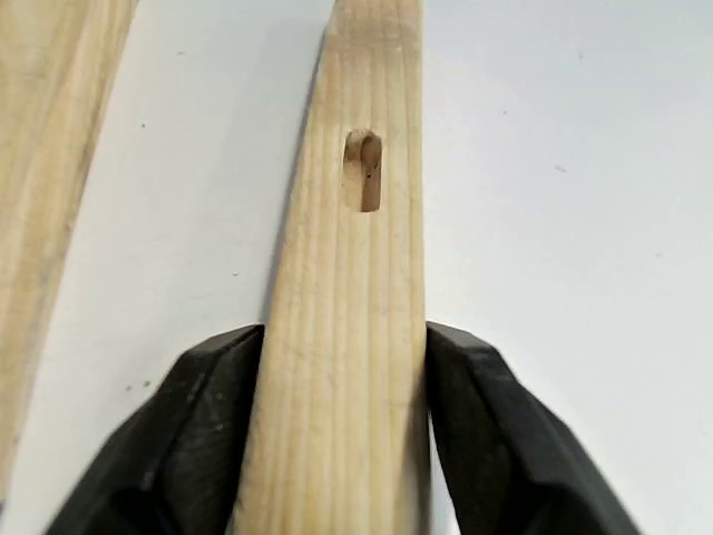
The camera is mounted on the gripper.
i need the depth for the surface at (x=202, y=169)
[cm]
12.5
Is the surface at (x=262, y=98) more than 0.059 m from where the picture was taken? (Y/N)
Y.
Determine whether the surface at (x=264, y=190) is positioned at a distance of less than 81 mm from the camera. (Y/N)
N.
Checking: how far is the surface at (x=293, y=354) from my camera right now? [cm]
8.1
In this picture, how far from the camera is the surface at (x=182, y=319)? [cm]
10.6
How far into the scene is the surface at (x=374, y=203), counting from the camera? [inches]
3.9
